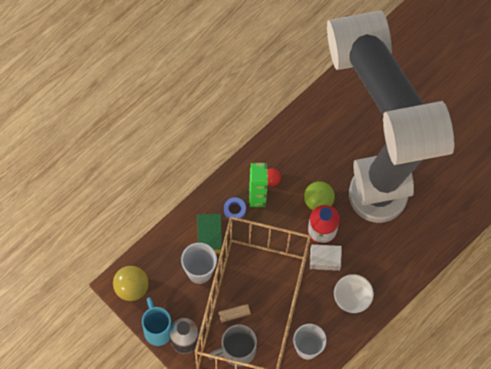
Going straight from the cup near x=309, y=340 to the block near x=234, y=313 covers 0.19 meters.
The estimated depth of the block near x=234, y=313 from the camera is 3.62 meters.
The straight-line distance between the mug near x=156, y=324 and the bottle near x=323, y=224 is 0.46 meters.
The depth of the cup near x=309, y=340 is 3.61 meters.
